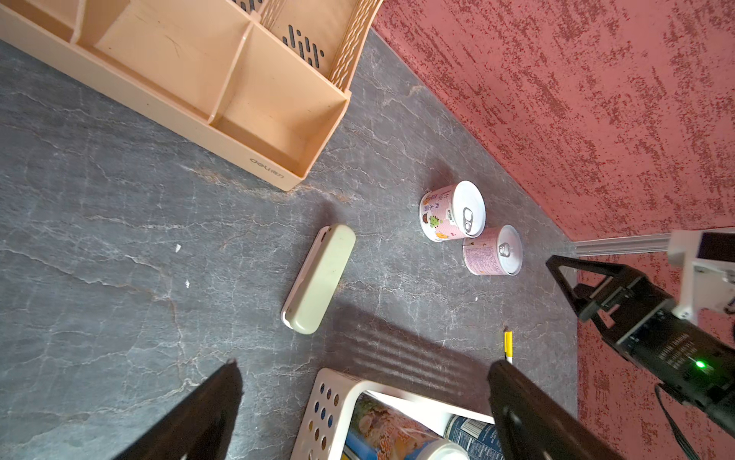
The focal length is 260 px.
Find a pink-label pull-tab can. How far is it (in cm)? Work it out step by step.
Position in the image: (483, 255)
Edge pixels: (462, 250), (522, 250)
Span in the image = 522 - 462 = 60 px
True span ≈ 9.6 cm
Depth = focal length * true span / span in the image = 260 * 9.6 / 60 = 41.6 cm
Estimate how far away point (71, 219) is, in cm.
18.3
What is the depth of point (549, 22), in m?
0.347
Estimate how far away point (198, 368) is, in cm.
21.3
